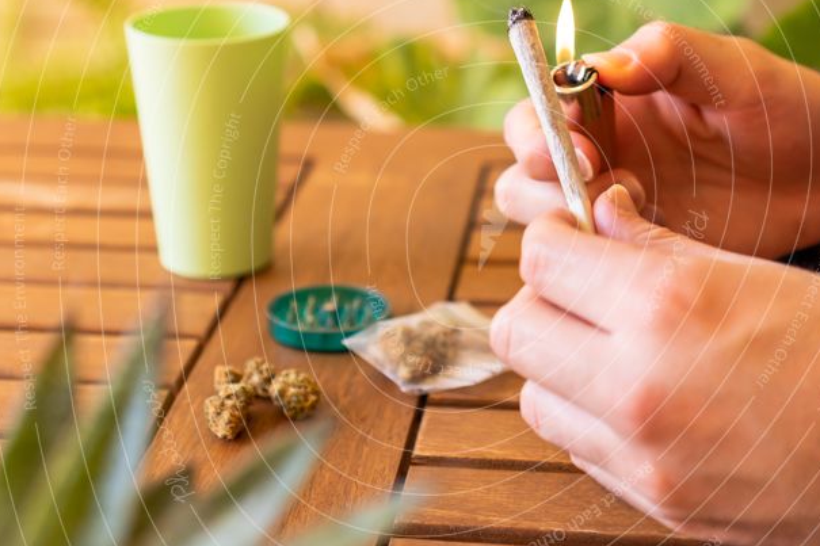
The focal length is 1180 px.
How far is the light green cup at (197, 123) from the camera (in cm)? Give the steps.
Endpoints: (206, 5), (206, 279)
Actual size ~ 12.9 cm
Size in pixels = 279 - 5 = 274 px
Depth = focal length * actual size / size in pixels = 1180 * 12.9 / 274 = 55.6 cm
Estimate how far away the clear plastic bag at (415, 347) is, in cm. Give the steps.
Endpoints: (364, 361), (491, 320)
Actual size ~ 5.6 cm
Size in pixels = sqrt((491 - 364)**2 + (361 - 320)**2) = 133 px
Depth = focal length * actual size / size in pixels = 1180 * 5.6 / 133 = 49.7 cm
